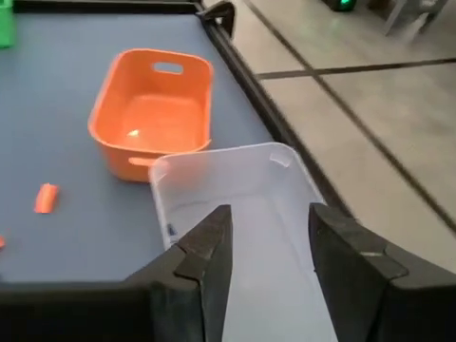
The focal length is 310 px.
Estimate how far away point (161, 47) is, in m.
0.469
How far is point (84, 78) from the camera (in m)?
0.387
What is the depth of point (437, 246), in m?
1.380
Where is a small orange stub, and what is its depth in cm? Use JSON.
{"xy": [47, 193], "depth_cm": 26.6}
